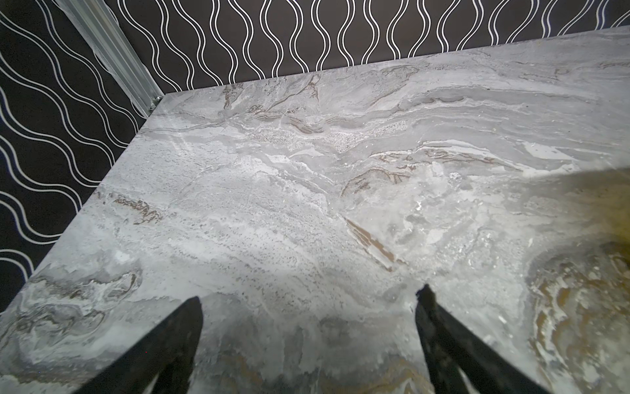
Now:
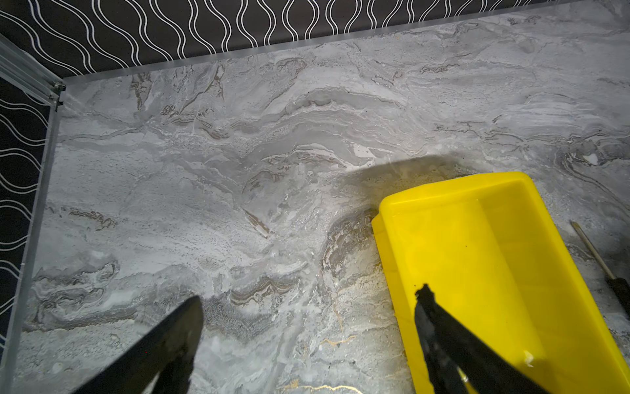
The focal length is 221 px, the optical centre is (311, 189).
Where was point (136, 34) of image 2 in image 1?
[239, 50]
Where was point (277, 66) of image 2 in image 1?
[382, 72]
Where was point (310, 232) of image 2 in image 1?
[482, 272]
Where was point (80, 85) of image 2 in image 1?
[177, 94]
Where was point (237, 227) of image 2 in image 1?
[334, 245]
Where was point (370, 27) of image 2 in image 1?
[490, 43]
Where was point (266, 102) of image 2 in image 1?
[372, 101]
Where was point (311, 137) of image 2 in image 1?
[445, 133]
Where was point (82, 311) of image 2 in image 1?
[59, 349]
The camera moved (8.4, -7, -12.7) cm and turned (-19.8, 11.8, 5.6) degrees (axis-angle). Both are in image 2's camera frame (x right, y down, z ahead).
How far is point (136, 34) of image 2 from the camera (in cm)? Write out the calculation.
Match in image 1: (239, 50)
Lens distortion: small, but non-square pixels can throw off triangulation
Estimated depth ≈ 37.5 cm
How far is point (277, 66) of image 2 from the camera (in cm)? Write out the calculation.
Match in image 1: (382, 72)
Lens distortion: small, but non-square pixels can throw off triangulation
Estimated depth ≈ 39.6 cm
